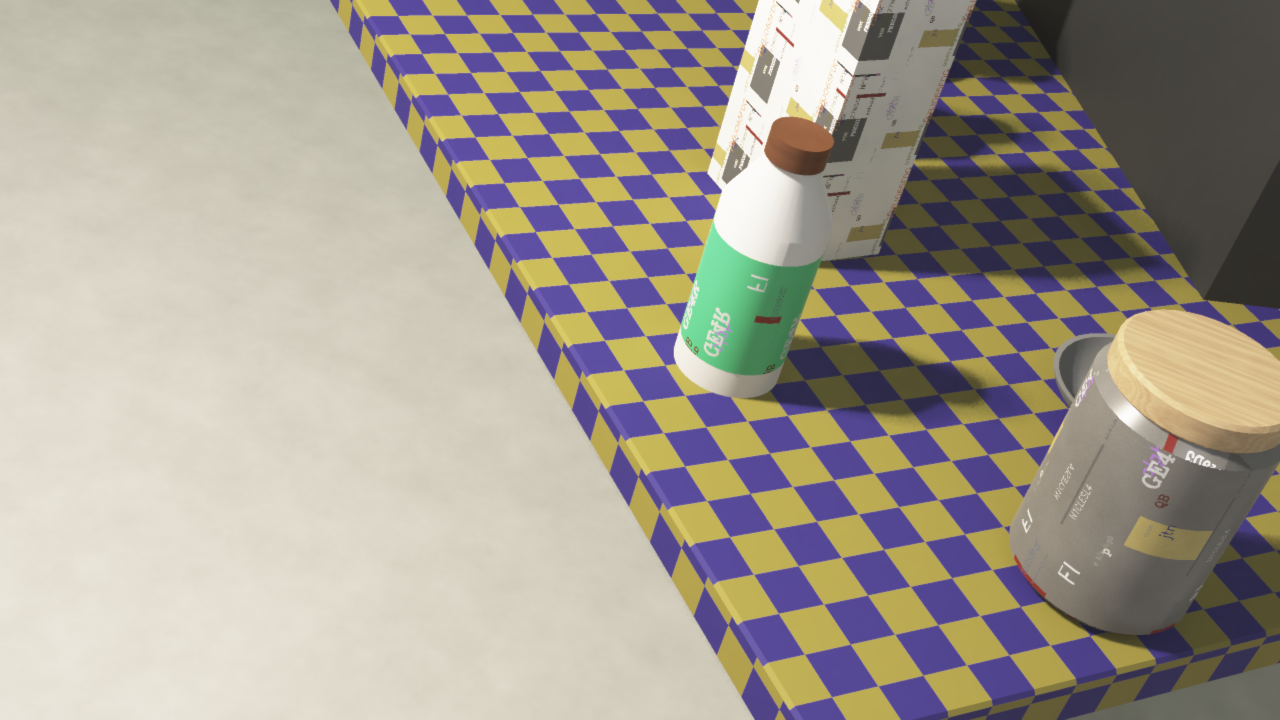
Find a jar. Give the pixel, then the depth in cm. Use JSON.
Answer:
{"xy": [1150, 472], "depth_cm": 69.9}

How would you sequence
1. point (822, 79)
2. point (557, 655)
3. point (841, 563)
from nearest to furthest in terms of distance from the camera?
point (841, 563)
point (822, 79)
point (557, 655)

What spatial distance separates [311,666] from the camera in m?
1.403

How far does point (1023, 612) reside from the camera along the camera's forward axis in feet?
2.482

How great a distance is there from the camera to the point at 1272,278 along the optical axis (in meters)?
1.008

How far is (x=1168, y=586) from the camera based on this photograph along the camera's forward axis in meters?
0.734

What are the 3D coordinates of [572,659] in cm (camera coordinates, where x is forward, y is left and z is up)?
(147.5, 6.0, -26.6)

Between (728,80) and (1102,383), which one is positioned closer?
(1102,383)

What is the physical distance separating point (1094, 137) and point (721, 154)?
320 mm

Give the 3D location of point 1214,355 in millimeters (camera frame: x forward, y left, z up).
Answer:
(719, -249, 2)

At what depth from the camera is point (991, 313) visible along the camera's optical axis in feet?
3.103

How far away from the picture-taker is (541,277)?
87.3 centimetres

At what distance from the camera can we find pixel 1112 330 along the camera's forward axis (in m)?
0.961

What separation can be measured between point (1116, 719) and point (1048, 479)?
35.78 inches

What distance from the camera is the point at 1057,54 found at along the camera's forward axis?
1228 mm

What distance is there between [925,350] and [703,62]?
0.991ft

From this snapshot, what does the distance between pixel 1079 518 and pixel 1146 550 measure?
0.031 m

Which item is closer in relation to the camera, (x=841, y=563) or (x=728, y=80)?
(x=841, y=563)
